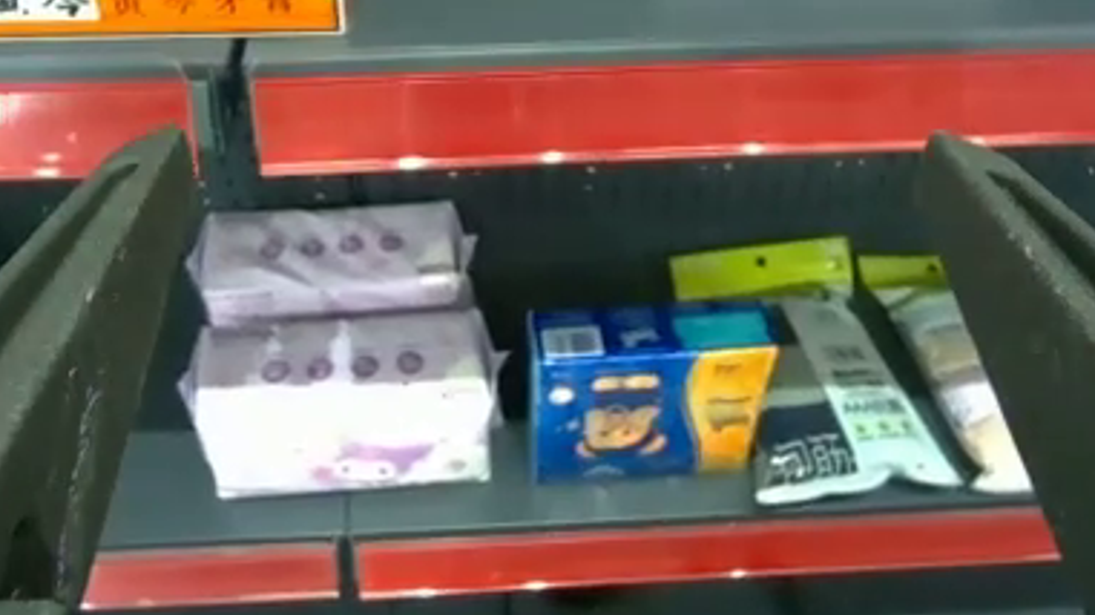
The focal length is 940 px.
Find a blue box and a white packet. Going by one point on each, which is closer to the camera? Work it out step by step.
Blue box: pixel (648, 372), depth ≈ 61.9 cm
White packet: pixel (840, 441), depth ≈ 68.2 cm
Comparison: 61.9 < 68.2
Closer: blue box
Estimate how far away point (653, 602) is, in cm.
103.6
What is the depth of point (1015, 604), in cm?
102.1
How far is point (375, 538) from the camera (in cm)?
68.3
